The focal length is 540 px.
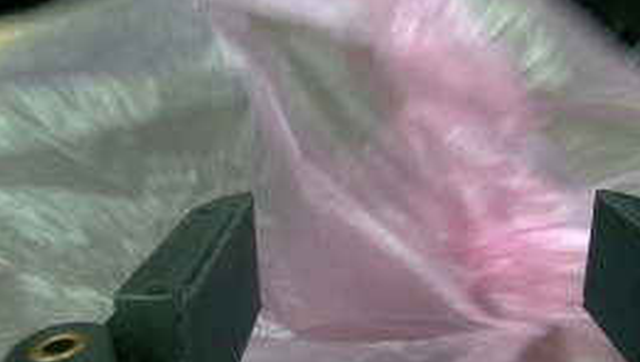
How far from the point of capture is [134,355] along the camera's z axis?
7.4 centimetres

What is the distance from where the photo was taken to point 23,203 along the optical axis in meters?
0.33

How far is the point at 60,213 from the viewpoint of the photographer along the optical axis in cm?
33.4

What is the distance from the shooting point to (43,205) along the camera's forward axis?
333 millimetres
